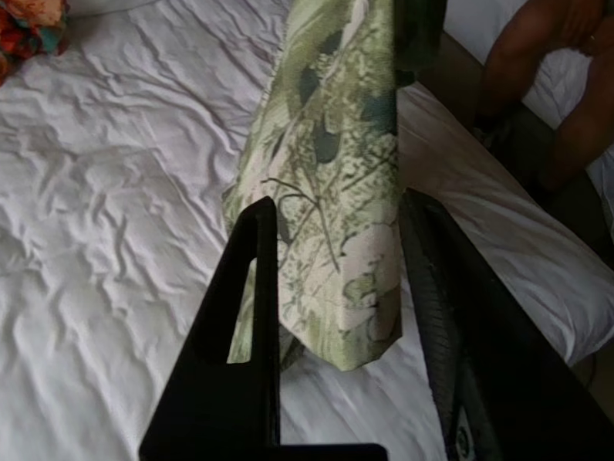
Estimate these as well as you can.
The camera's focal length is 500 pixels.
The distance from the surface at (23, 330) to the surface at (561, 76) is 1410 millimeters.
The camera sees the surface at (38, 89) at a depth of 870 millimeters.
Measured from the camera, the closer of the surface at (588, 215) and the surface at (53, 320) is the surface at (53, 320).
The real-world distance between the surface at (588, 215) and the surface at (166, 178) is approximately 1241 millimeters.
